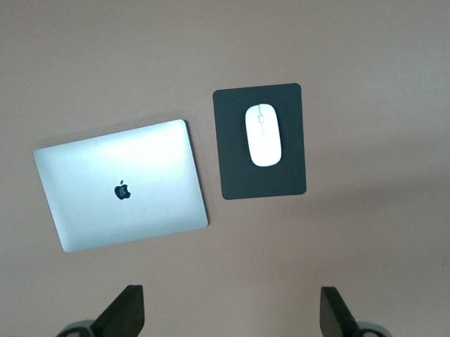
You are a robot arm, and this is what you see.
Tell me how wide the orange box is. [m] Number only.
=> no orange box visible
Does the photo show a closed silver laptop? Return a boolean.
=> true
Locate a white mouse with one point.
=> (263, 135)
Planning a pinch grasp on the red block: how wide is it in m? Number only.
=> not visible
